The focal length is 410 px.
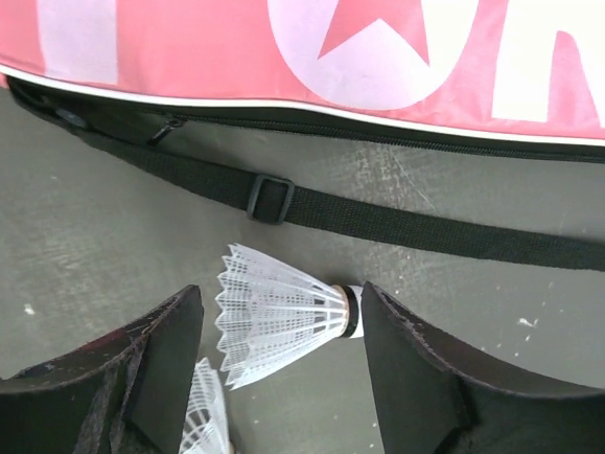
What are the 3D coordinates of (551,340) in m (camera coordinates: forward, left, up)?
(0.248, -0.151, -0.069)

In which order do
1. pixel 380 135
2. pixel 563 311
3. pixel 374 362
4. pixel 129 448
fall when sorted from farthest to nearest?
pixel 563 311 > pixel 380 135 > pixel 374 362 > pixel 129 448

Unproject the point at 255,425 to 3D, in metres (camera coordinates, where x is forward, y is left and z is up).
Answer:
(0.234, 0.027, -0.115)

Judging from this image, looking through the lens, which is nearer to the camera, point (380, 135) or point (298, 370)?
point (380, 135)

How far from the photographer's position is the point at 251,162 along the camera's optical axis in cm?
19.6

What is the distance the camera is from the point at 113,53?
160mm

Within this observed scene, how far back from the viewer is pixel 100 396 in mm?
65

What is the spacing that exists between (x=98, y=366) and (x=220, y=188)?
12.7cm

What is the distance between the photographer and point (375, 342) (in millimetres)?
124

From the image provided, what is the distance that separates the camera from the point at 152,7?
0.523ft

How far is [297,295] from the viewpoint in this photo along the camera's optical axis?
189 millimetres

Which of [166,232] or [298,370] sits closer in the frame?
[166,232]

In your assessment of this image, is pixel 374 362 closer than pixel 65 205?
Yes

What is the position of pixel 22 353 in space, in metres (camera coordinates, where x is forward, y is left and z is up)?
(0.204, 0.145, -0.065)

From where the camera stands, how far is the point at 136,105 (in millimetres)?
167

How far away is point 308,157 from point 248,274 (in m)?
0.064

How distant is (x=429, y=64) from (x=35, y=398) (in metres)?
0.183

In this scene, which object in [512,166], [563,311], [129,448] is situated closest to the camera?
[129,448]

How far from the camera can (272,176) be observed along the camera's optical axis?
0.641ft

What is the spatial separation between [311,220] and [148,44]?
10.6 cm

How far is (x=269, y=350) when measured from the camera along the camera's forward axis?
0.592 ft

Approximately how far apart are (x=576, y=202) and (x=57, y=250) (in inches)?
10.75

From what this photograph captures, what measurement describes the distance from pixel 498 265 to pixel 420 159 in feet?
0.255
